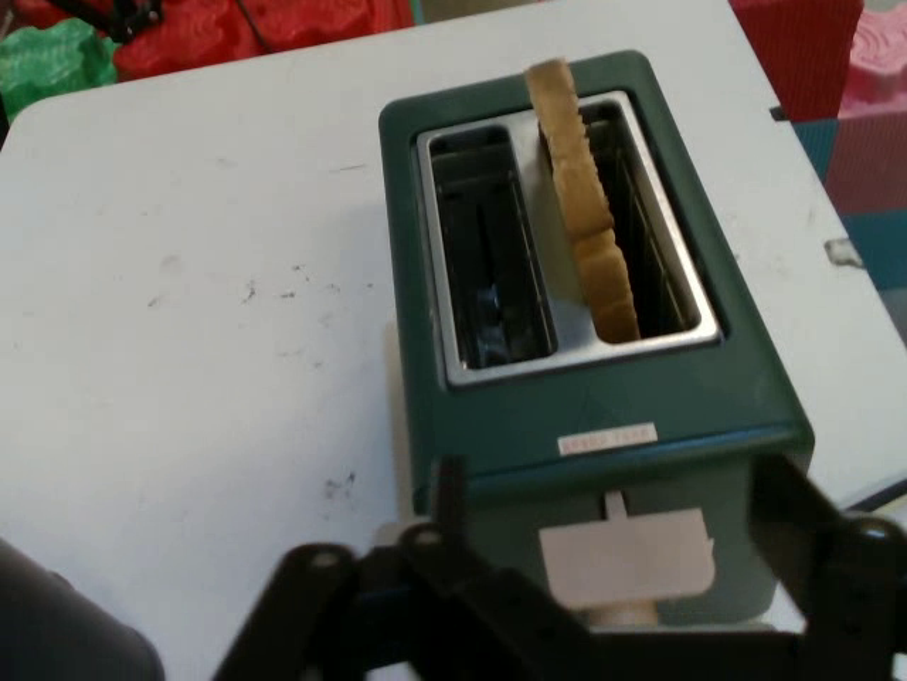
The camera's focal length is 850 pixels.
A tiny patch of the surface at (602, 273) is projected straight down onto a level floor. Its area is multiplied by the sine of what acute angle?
19 deg
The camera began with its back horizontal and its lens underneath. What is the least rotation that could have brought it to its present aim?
39 deg
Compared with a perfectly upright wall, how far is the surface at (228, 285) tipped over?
90 deg
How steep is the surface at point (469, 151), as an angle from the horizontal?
87 deg
